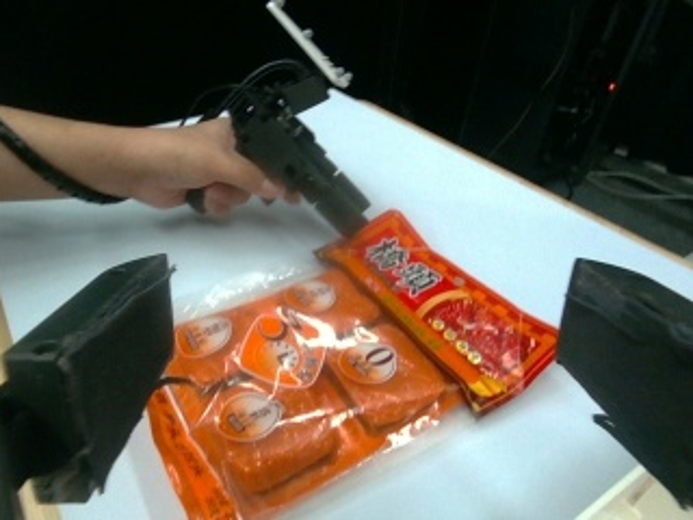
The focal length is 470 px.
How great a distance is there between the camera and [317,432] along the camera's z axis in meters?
0.27

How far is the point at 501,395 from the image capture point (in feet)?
0.95

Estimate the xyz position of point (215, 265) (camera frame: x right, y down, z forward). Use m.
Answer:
(-0.109, 0.004, 0.383)

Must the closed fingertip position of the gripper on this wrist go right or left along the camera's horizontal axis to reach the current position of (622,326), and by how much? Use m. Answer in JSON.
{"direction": "right", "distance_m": 0.043}

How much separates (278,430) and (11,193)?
0.27 m

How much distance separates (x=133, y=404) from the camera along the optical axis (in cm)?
7.7

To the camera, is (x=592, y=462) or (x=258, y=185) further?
(x=258, y=185)

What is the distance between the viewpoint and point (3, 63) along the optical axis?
94.5 cm

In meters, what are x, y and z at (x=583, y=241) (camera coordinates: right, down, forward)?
(0.221, -0.017, 0.454)

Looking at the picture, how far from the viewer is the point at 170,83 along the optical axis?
3.958 ft

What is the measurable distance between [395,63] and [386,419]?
4.916ft

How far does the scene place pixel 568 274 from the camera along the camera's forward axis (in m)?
0.41

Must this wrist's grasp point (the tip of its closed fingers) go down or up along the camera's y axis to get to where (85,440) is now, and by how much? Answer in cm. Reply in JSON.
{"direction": "down", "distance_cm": 1.9}

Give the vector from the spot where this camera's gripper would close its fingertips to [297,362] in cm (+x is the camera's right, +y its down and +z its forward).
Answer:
(-3.3, 6.0, 18.8)

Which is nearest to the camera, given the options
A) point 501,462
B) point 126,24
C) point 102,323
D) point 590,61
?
point 102,323

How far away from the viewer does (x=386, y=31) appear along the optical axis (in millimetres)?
1544

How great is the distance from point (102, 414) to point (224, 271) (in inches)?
12.47

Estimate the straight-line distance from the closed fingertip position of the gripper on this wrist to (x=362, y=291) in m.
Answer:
0.25

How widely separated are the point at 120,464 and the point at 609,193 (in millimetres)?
2001

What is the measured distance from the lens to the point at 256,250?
1.322 feet

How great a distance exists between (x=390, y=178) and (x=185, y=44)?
0.93m

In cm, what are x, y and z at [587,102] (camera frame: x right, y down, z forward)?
(87.0, -56.9, 174.9)

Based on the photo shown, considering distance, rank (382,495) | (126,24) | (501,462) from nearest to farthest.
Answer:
1. (382,495)
2. (501,462)
3. (126,24)

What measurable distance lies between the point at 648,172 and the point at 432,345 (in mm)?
2115

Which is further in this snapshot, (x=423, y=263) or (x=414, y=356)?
(x=423, y=263)

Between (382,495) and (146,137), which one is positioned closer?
(382,495)

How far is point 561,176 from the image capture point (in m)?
1.81
